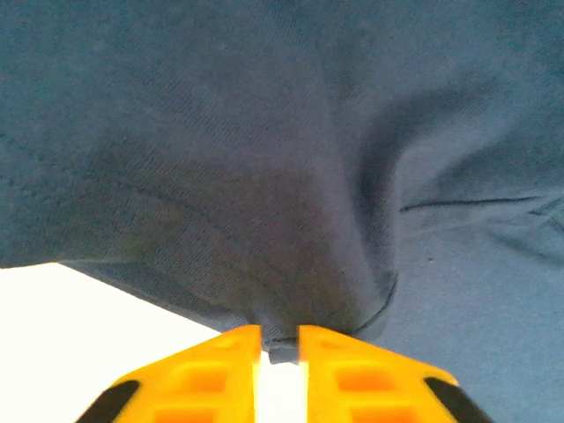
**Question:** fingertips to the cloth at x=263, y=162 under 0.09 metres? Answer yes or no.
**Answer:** yes

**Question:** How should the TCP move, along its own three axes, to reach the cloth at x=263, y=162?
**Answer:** left 0.004 metres / up 0.046 metres / forward 0.015 metres

